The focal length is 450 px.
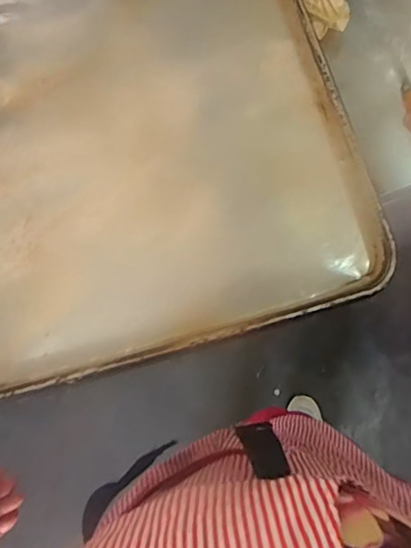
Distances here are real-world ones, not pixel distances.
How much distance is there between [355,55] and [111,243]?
49.8 centimetres

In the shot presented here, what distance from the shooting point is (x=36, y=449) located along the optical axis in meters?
1.37

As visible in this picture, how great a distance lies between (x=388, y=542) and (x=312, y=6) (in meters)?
0.64

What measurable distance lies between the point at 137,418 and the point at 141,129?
104.8cm

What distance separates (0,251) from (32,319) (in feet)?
0.25

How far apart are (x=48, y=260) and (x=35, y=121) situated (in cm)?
15.5

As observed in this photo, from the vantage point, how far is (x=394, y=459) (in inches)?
49.19

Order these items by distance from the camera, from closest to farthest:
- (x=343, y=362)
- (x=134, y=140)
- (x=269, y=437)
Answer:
(x=269, y=437), (x=134, y=140), (x=343, y=362)

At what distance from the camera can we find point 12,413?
1.37m

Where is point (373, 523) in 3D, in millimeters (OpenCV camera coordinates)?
(94, 128, 276)

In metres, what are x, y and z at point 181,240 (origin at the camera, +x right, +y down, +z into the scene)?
(-0.020, -0.038, 0.457)

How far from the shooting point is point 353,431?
1.29 meters

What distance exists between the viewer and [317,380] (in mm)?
1291

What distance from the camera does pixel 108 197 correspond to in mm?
467

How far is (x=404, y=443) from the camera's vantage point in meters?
1.25

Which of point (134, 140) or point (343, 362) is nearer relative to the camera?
point (134, 140)

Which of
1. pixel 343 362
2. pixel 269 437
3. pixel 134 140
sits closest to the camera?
pixel 269 437

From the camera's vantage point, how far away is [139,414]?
54.66 inches

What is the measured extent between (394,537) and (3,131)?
48.5 cm

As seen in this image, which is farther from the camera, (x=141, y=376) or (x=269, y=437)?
(x=141, y=376)

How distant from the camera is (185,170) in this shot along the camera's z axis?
18.46 inches

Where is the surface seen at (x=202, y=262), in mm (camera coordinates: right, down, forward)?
(0, -17, 452)
